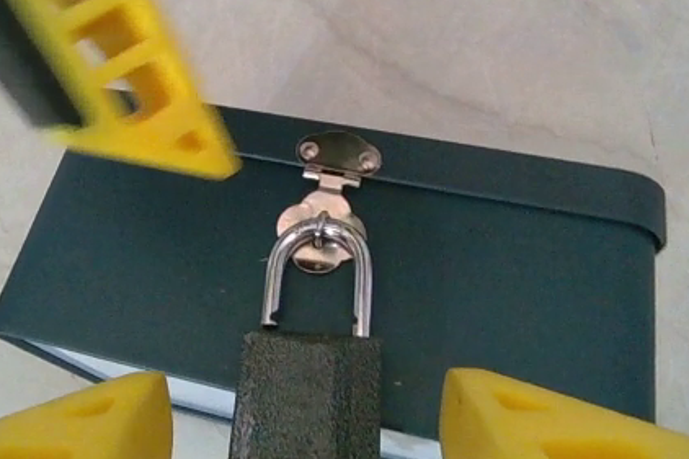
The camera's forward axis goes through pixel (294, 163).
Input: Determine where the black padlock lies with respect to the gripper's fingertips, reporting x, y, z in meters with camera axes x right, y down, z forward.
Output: (0.001, 0.015, 0.043)
